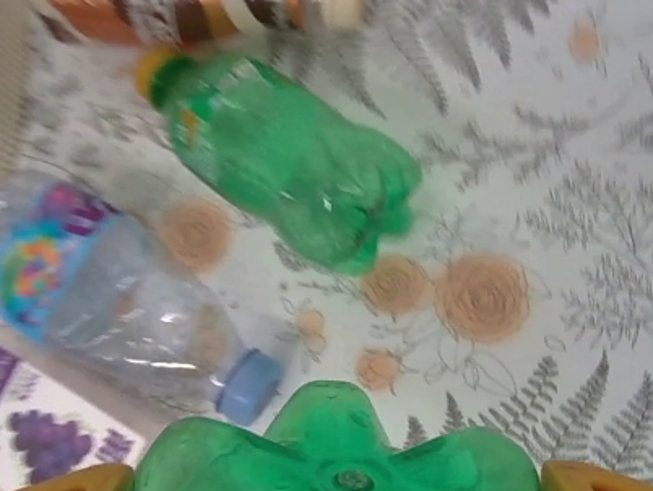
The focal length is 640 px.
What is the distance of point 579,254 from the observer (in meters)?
0.278

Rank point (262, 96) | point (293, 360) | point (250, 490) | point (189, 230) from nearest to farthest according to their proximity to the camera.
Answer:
point (250, 490)
point (262, 96)
point (293, 360)
point (189, 230)

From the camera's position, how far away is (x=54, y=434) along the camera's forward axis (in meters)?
0.274

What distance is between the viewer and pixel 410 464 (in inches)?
3.26

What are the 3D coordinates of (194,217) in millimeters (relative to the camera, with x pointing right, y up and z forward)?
(-68, 14, 330)

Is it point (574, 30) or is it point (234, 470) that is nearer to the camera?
point (234, 470)

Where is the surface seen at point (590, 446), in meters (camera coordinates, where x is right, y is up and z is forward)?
(0.108, -0.082, 0.258)

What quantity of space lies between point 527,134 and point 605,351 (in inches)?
4.11

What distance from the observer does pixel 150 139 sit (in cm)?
34.9

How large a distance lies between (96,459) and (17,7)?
276 millimetres

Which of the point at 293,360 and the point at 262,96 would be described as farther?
the point at 293,360

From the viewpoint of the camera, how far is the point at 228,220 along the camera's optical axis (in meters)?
0.325

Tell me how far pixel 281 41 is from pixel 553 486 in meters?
0.298

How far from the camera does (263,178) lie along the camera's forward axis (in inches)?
10.39

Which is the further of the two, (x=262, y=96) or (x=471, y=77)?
(x=471, y=77)

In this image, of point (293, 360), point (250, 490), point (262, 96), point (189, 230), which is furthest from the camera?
point (189, 230)

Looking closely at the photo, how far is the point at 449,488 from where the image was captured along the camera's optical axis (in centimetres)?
7.9

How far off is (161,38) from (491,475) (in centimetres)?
29.2

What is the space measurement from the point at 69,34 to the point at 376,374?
9.20 inches

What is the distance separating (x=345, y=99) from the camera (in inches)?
12.81

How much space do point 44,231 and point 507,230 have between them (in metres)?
0.208

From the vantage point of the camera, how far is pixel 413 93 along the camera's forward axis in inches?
12.50

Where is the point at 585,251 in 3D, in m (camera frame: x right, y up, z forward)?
(0.113, -0.003, 0.278)
